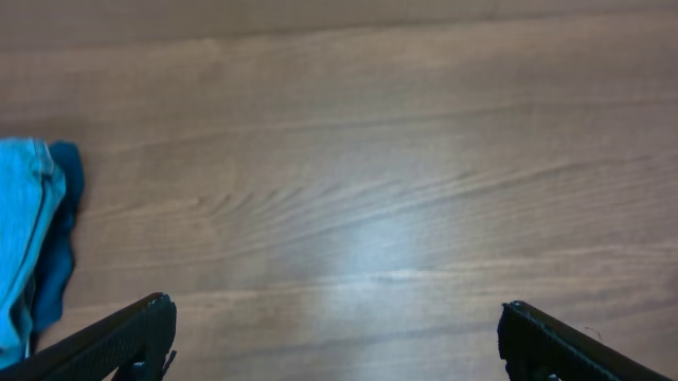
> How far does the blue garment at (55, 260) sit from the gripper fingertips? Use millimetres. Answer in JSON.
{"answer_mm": 446}
